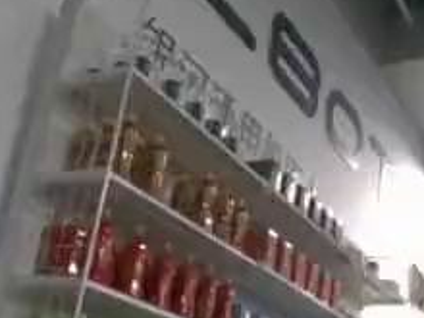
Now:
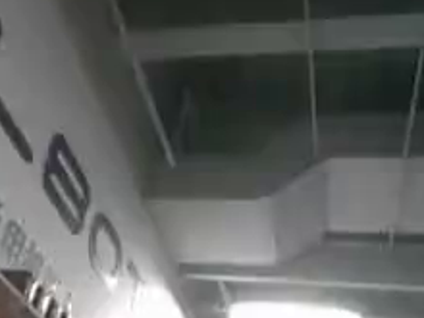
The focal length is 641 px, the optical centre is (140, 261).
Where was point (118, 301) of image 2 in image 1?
[365, 180]
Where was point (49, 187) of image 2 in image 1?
[277, 72]
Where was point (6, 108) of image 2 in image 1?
out of view
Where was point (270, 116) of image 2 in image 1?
out of view
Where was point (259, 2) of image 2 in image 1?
out of view
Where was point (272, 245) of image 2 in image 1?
out of view
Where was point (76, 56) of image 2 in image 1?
out of view
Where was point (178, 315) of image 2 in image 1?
out of view
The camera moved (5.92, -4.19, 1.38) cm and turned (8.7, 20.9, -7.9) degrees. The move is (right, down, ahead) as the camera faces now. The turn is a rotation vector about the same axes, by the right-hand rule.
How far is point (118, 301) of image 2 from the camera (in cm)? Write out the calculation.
Same point in image 1: (365, 180)
Lens distortion: small
Without the rotation = (365, 180) rotated by (-8.7, -20.9, 7.9) degrees = (124, 294)
Parallax in y = 294 − 301 = -7 px, too small to triangulate
Depth ≈ 469.5 cm
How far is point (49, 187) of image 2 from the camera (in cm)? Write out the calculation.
Same point in image 1: (277, 72)
Lens distortion: small
Without the rotation = (277, 72) rotated by (-8.7, -20.9, 7.9) degrees = (57, 180)
Parallax in x = 57 − 49 = 8 px, too small to triangulate
Depth ≈ 354.9 cm
